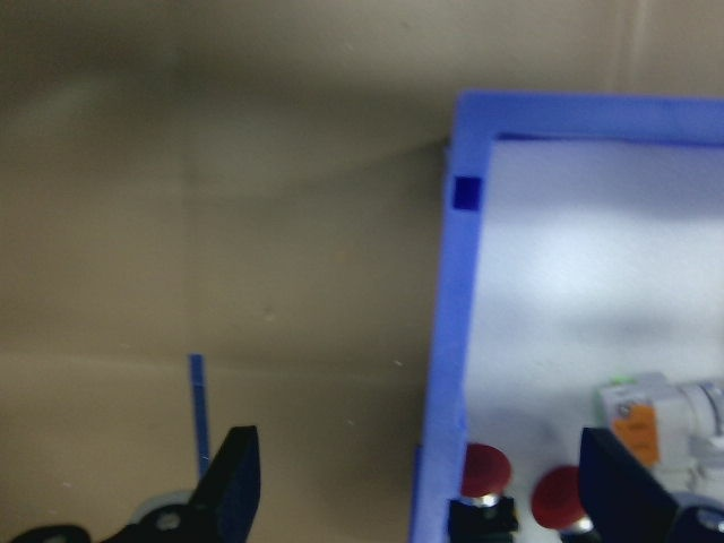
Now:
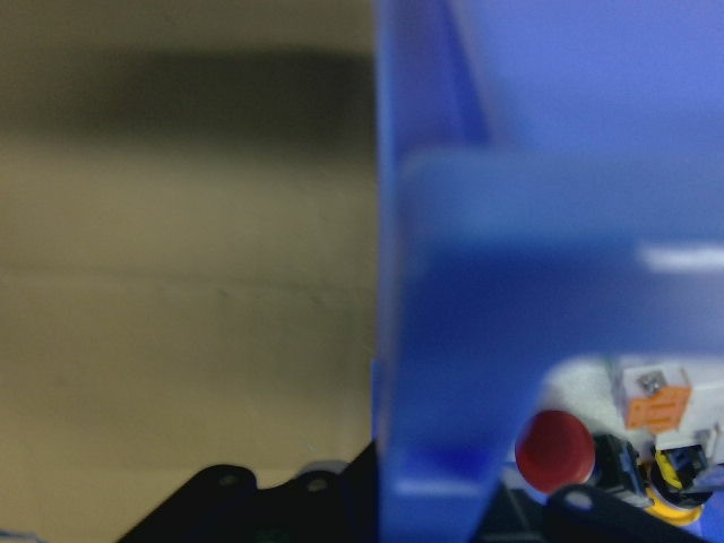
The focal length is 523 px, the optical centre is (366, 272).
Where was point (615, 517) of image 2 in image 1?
on the gripper
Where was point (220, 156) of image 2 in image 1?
out of view
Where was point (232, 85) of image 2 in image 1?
out of view
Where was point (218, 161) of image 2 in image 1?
out of view
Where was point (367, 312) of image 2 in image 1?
out of view
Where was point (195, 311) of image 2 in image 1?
out of view
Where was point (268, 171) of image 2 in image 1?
out of view
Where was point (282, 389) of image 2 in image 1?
out of view
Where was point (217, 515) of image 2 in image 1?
on the gripper
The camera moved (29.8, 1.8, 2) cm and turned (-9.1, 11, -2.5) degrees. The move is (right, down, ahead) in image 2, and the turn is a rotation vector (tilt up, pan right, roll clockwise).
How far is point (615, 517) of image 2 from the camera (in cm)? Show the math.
Same point in image 1: it moves with the camera, so can't triangulate
Depth ≈ 10.0 cm
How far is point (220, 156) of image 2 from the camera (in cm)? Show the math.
Same point in image 1: out of view, so can't triangulate
Depth ≈ 29.7 cm
